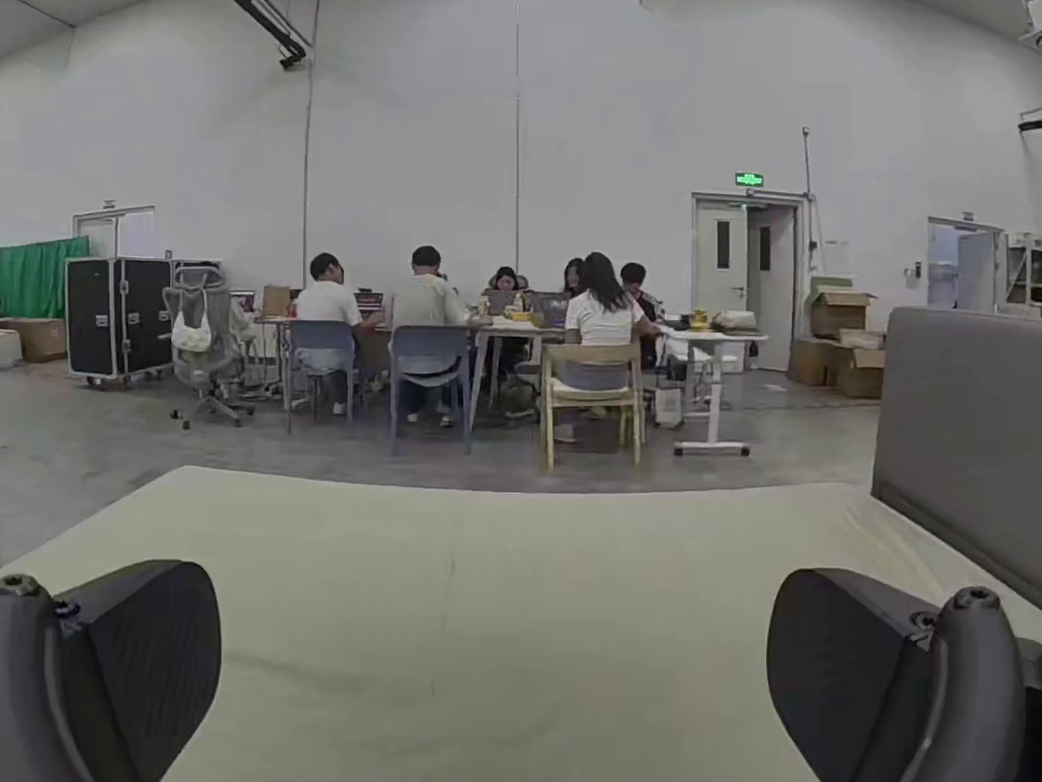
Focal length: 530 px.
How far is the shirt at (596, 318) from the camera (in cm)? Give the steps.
Physical size ≈ 40.4 cm
Opposite edges: (565, 316), (635, 321)
Size in the image = √((635 - 565)² + (321 - 316)²) = 70 px
Distance from the camera = focal length × physical size / size in the image = 530 × 40.4 / 70 = 305.9 cm
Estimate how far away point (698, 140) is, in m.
5.741
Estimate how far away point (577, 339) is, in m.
3.008
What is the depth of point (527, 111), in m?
5.811
